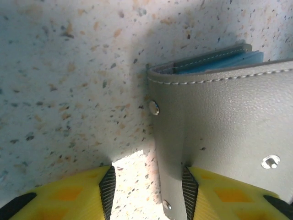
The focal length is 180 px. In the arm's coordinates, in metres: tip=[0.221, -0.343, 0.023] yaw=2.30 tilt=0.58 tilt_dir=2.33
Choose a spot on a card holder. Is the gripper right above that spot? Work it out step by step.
Card holder: at (229, 119)
Spot straight below the gripper: (138, 162)
Error right in the picture ≈ 0.026 m
Error up in the picture ≈ 0.036 m
Picture right, in the arm's axes = (cos(yaw), sin(yaw)) = (cos(2.30), sin(2.30)) = (-0.666, 0.746)
Picture up, in the arm's axes = (-sin(yaw), cos(yaw)) = (-0.746, -0.666)
Move = error right × picture right + error up × picture up = 0.026 × (-0.666, 0.746) + 0.036 × (-0.746, -0.666) = (-0.044, -0.005) m
Goal = tip + move = (0.221, -0.343) + (-0.044, -0.005) = (0.177, -0.348) m
Distance to move = √((-0.044)² + (-0.005)²) = 0.044 m
Lined up (within 0.02 m)? 0.044 ≥ 0.02, so no
